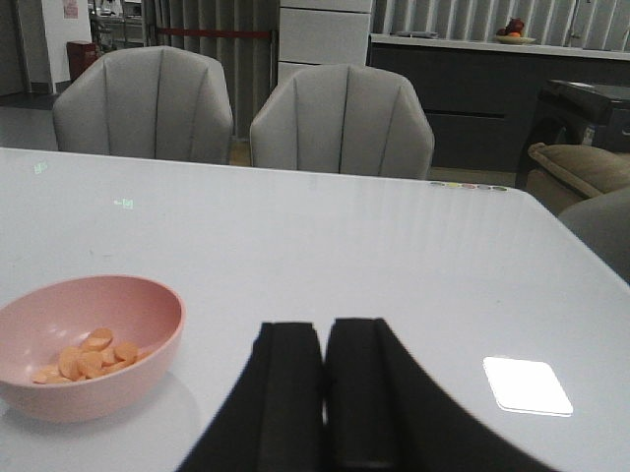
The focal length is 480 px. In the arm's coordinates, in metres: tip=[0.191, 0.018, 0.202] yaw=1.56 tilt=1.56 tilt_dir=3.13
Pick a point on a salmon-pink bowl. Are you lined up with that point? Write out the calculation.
Salmon-pink bowl: pixel (143, 312)
Spot straight below the gripper: (324, 357)
Error right in the picture ≈ -0.140 m
Error up in the picture ≈ 0.246 m
Picture right, in the arm's axes = (cos(yaw), sin(yaw)) = (cos(1.56), sin(1.56)) = (0.011, 1.000)
Picture up, in the arm's axes = (-sin(yaw), cos(yaw)) = (-1.000, 0.011)
Move = error right × picture right + error up × picture up = -0.140 × (0.011, 1.000) + 0.246 × (-1.000, 0.011) = (-0.248, -0.137) m
Target = tip + move = (0.191, 0.018) + (-0.248, -0.137) = (-0.057, -0.119) m
Length of the move = √((-0.248)² + (-0.137)²) = 0.283 m
Lined up (within 0.02 m)? 0.283 ≥ 0.02, so no
